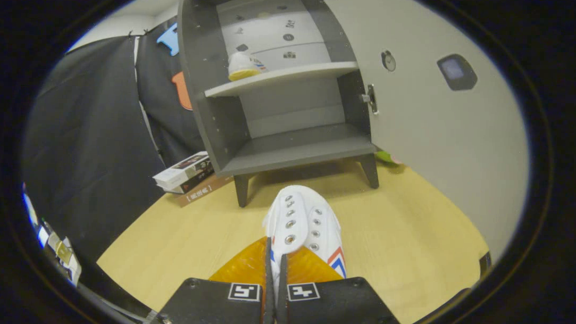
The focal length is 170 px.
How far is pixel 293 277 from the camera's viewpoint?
79 millimetres

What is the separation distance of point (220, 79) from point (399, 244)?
0.589 m

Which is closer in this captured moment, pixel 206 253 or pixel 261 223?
pixel 206 253

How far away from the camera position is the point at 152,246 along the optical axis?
0.931 feet

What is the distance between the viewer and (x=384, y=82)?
8.24 inches

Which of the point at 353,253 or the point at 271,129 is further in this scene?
the point at 271,129

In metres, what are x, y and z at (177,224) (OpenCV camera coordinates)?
(-0.294, 0.189, 0.369)

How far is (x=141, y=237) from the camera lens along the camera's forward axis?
32.1 cm

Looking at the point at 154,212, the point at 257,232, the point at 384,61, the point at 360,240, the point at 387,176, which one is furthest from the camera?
the point at 154,212

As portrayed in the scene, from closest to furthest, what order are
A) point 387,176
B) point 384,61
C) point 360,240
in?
point 384,61, point 360,240, point 387,176

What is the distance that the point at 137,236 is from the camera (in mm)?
325

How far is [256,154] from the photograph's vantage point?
38.6 centimetres

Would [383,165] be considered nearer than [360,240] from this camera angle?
No

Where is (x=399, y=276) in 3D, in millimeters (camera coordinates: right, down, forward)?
(151, 164, 140)

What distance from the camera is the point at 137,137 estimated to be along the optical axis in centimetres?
72.0

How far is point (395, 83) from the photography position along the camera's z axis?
18.1 cm

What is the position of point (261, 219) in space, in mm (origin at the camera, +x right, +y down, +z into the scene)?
(-53, 136, 337)

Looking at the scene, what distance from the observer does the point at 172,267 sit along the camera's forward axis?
0.715 ft

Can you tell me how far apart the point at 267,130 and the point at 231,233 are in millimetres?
390

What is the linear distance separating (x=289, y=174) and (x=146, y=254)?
1.582 ft

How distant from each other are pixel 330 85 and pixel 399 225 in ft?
1.598

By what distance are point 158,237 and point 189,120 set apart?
67.1 centimetres

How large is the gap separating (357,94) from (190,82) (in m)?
0.375
